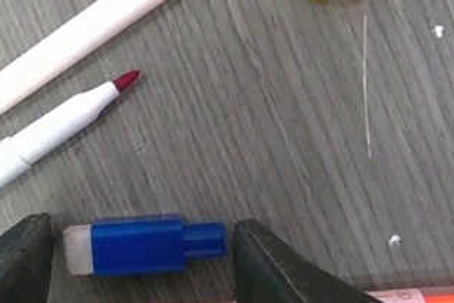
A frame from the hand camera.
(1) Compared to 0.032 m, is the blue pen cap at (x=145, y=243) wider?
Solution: nope
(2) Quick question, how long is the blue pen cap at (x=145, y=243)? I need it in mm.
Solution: My estimate is 40 mm.
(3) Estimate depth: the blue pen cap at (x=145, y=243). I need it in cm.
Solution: Its depth is about 14.2 cm.
